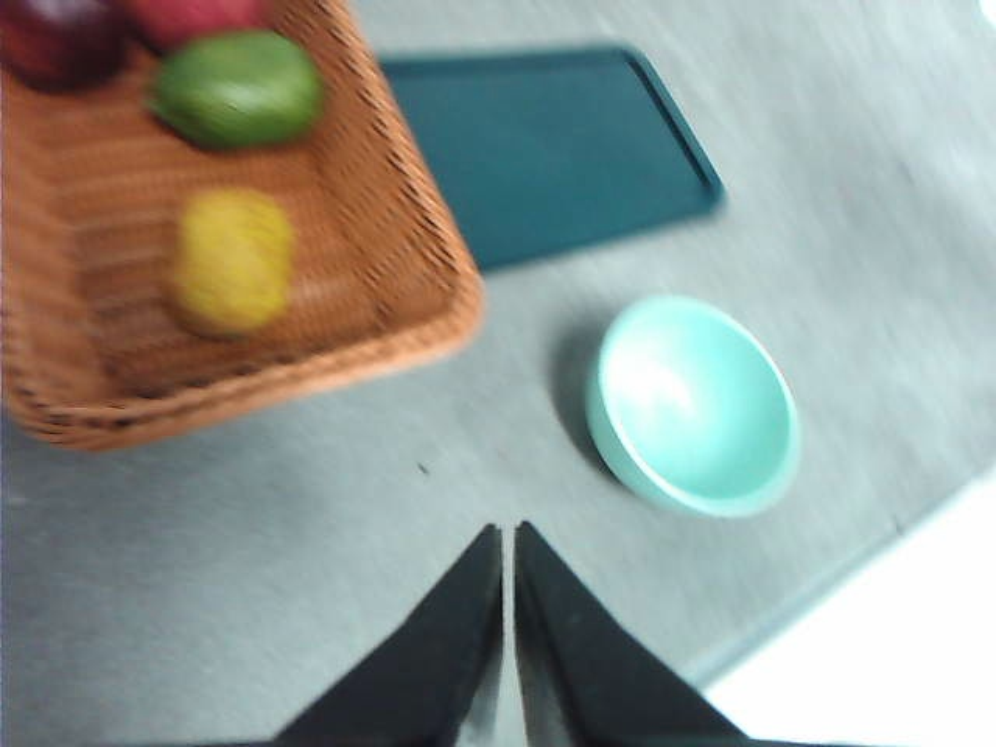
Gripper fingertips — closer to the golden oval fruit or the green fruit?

The golden oval fruit

